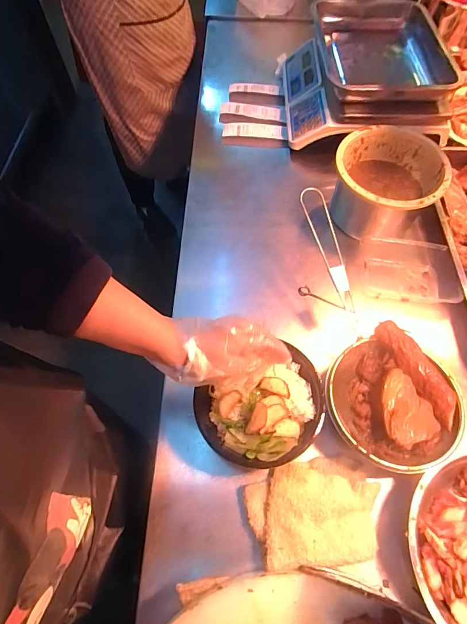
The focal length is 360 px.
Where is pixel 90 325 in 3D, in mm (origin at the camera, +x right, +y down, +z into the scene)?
(-138, 12, 359)

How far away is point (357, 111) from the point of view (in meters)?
0.732

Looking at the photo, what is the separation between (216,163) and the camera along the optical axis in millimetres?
826

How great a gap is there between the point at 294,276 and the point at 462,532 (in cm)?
42.9

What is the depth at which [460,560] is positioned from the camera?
1.422 ft

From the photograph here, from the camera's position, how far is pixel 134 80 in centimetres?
108.3

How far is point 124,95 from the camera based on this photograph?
1.110m

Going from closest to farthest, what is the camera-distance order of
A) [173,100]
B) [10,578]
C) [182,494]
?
[10,578]
[182,494]
[173,100]

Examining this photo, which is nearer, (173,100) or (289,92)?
(289,92)

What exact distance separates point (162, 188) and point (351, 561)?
5.363ft

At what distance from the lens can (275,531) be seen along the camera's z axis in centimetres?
44.0

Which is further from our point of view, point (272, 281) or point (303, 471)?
point (272, 281)

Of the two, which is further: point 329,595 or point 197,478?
point 197,478

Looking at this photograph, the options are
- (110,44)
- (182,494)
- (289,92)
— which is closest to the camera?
(182,494)

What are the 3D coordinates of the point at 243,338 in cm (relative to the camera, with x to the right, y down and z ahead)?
(1.2, 2.9, 40.3)

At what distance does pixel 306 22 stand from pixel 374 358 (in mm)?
1142

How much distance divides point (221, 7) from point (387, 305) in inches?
43.78

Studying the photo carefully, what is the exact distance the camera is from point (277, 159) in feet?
2.694

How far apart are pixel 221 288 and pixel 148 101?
32.32 inches

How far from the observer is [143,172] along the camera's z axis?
4.600 ft

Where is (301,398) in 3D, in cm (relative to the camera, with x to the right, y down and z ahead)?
(9.3, 11.7, 48.7)

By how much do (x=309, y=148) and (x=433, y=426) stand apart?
0.620m

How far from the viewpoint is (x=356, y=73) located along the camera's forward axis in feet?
2.771
